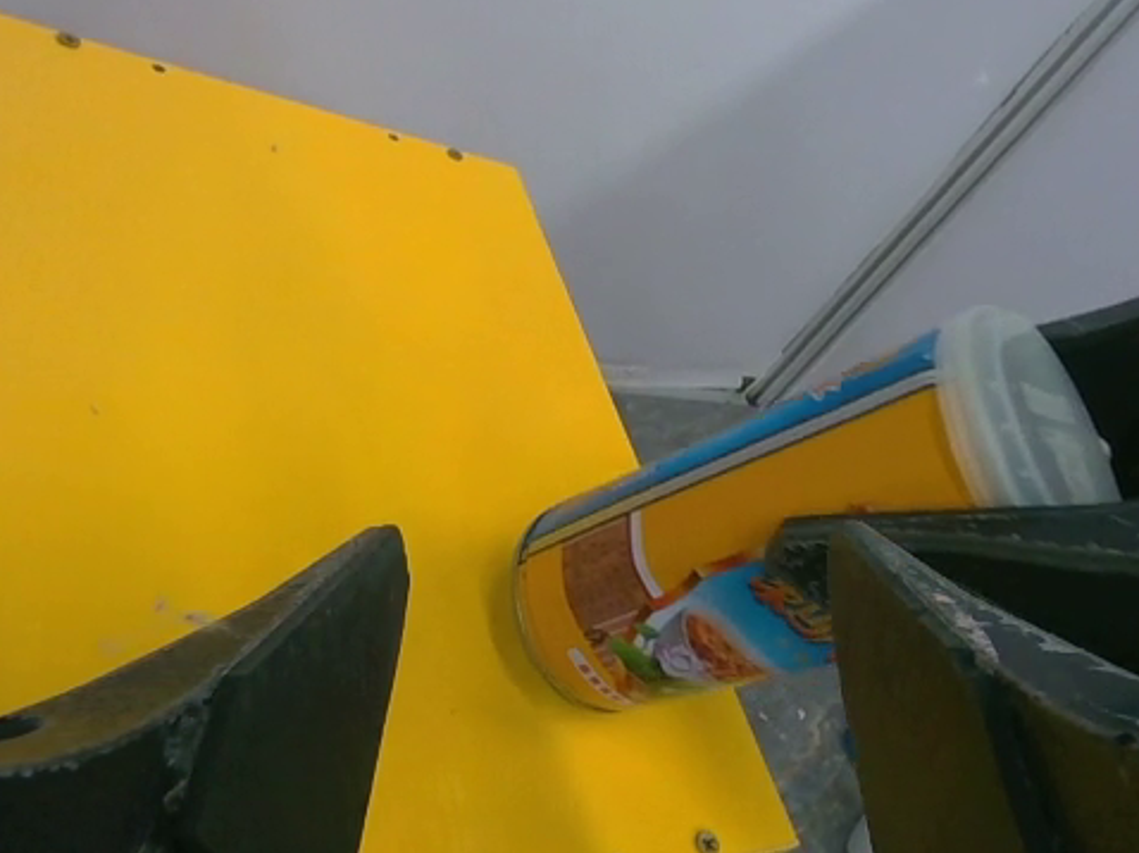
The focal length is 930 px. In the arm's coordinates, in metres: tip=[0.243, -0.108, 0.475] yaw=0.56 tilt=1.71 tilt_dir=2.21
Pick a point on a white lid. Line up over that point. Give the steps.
White lid: at (1028, 444)
Where the gripper would land: (358, 841)
Offset right in the image ≈ 0.074 m
Offset up in the image ≈ 0.031 m
Image right, in the arm's axes = (cos(yaw), sin(yaw)) = (cos(0.56), sin(0.56)) = (0.847, 0.531)
Image up, in the arm's axes = (-sin(yaw), cos(yaw)) = (-0.531, 0.847)
Move = offset right × image right + offset up × image up = 0.074 × (0.847, 0.531) + 0.031 × (-0.531, 0.847) = (0.046, 0.066) m
Target = tip + move = (0.243, -0.108) + (0.046, 0.066) = (0.289, -0.042) m
Distance to move = √(0.046² + 0.066²) = 0.080 m
Already lined up (within 0.02 m)? 0.080 ≥ 0.02, so no
